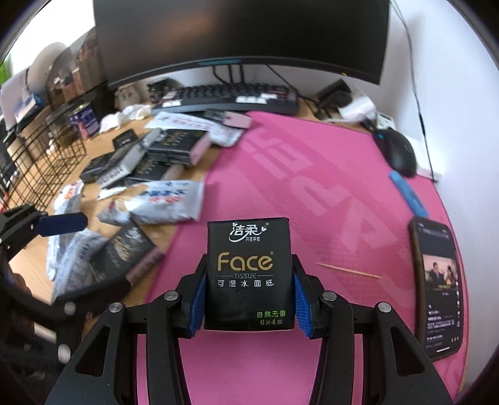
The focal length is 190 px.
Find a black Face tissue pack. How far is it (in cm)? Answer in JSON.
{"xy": [248, 274], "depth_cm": 9.6}
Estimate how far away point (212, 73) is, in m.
0.358
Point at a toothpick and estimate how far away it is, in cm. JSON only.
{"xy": [348, 270], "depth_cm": 13.0}
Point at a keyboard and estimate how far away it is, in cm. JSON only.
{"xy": [230, 96], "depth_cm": 31.1}
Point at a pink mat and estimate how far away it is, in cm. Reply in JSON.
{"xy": [327, 193], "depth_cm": 18.1}
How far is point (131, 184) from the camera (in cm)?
18.4
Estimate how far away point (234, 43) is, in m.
0.211
